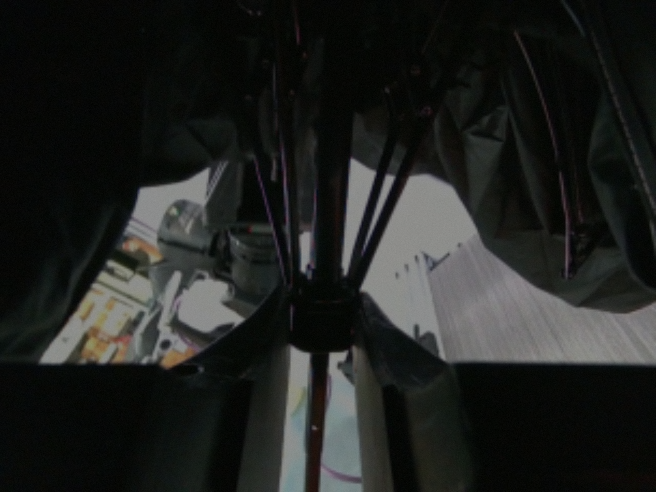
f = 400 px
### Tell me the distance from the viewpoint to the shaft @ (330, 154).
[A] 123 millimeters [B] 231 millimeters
[A]

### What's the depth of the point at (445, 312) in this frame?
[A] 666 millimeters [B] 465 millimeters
[A]

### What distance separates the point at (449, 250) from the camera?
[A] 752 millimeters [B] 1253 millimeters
[A]

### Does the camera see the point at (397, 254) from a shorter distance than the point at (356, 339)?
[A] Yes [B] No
[B]

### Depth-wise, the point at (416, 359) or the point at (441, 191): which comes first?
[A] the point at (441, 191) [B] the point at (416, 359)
[B]

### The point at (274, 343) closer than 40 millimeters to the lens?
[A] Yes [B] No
[B]

